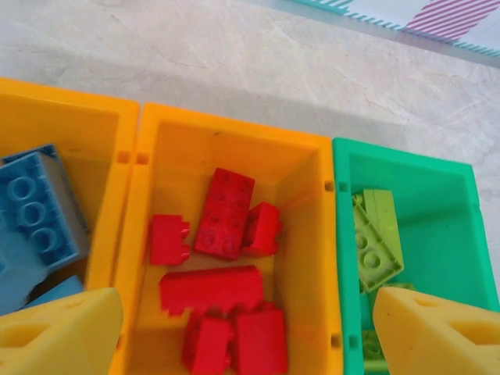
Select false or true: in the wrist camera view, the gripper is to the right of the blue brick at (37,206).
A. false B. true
B. true
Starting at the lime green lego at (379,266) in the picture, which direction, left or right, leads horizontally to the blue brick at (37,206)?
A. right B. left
B. left
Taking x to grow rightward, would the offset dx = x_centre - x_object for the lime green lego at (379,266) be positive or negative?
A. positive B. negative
B. negative
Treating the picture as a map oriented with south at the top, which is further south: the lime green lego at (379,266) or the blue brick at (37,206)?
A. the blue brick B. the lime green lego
A. the blue brick
